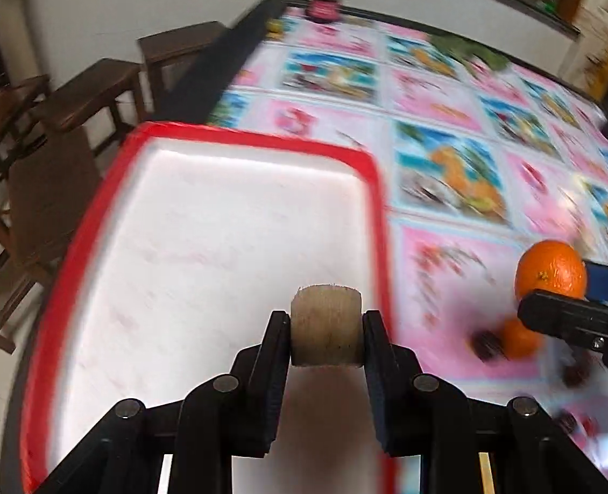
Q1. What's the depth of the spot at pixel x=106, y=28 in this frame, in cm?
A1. 114.0 cm

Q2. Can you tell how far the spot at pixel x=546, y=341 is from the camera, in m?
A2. 0.217 m

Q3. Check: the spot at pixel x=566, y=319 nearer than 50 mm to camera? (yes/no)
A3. No

